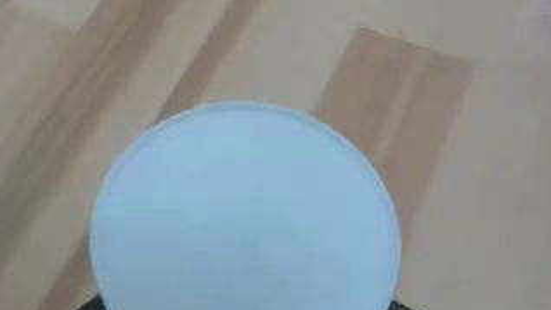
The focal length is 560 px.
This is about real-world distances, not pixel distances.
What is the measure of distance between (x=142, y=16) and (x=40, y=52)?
0.038 m

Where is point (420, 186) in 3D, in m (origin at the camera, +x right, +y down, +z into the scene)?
(0.039, 0.009, 0.165)

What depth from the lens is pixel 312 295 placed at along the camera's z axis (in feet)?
0.245

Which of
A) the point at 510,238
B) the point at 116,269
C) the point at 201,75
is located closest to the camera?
the point at 116,269

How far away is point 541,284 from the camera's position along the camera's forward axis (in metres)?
0.152

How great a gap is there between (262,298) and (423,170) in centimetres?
10.4

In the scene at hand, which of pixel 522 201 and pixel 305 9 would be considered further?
pixel 305 9

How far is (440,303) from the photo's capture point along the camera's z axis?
0.149 meters

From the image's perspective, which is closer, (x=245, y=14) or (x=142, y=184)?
(x=142, y=184)

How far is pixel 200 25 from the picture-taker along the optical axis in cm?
19.2

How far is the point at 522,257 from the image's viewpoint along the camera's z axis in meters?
0.155

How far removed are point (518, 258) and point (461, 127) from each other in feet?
0.133

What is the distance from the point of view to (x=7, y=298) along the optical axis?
0.148 m

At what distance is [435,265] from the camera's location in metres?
0.154

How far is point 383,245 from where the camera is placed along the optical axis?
7.9 centimetres

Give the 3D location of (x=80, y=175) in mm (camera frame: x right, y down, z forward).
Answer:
(-60, 6, 166)

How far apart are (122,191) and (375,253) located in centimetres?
3.6

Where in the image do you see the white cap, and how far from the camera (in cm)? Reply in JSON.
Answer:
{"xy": [245, 245], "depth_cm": 7.6}
